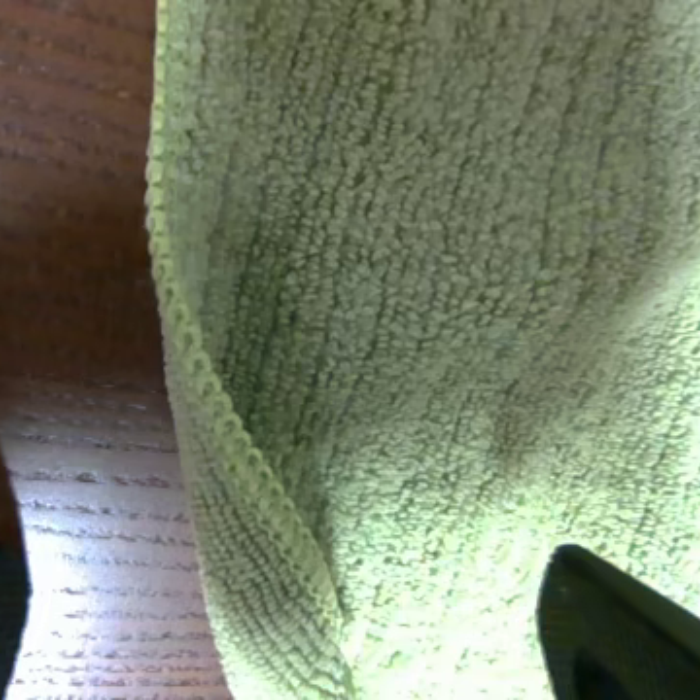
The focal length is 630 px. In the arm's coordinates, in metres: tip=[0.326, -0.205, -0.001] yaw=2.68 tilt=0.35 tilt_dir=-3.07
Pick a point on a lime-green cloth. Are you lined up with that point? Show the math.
Lime-green cloth: pixel (524, 207)
Where the gripper would land: (255, 551)
Gap right in the picture ≈ 0.044 m
Gap up in the picture ≈ 0.053 m
Picture right, in the arm's axes = (cos(yaw), sin(yaw)) = (cos(2.68), sin(2.68)) = (-0.895, 0.445)
Picture up, in the arm's axes = (-sin(yaw), cos(yaw)) = (-0.445, -0.895)
Move = gap right * picture right + gap up * picture up = 0.044 * (-0.895, 0.445) + 0.053 * (-0.445, -0.895) = (-0.063, -0.028) m
New position = tip + move = (0.326, -0.205) + (-0.063, -0.028) = (0.263, -0.233) m
Distance to move = sqrt((-0.063)^2 + (-0.028)^2) = 0.069 m
Lined up (within 0.02 m)? 0.069 >= 0.02, so no
